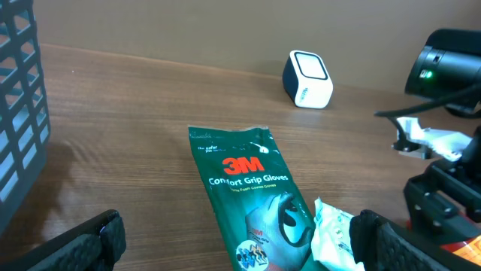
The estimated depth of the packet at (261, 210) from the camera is 11.1 inches.
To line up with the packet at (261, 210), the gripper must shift right.
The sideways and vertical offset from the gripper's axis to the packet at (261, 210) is 0.9 inches to the right and 5.1 inches down.
